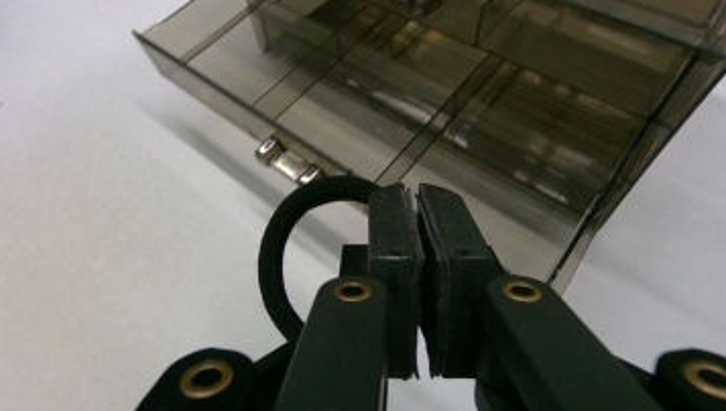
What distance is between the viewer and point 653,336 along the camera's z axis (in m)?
0.184

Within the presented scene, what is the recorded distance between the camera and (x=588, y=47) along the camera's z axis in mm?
150

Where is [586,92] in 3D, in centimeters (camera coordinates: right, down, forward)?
(8.5, -4.3, 16.4)

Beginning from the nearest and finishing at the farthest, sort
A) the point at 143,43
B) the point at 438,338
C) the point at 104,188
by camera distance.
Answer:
the point at 438,338 < the point at 143,43 < the point at 104,188

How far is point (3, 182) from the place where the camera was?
0.828 feet

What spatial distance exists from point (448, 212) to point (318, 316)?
0.039 m

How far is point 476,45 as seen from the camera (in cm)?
18.1

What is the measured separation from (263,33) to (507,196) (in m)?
0.203

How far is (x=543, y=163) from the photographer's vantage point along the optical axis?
23.2 cm

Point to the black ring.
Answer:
(293,243)

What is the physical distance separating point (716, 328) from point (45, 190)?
33.7 centimetres

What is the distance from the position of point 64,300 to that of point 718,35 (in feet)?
0.909

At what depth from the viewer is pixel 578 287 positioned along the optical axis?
19.7cm

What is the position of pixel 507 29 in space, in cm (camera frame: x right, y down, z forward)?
(5.5, -6.7, 16.5)

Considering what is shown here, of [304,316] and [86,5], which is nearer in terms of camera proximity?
[304,316]

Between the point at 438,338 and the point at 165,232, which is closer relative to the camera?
the point at 438,338

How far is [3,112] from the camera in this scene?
0.284m

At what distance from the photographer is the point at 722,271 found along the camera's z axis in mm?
196
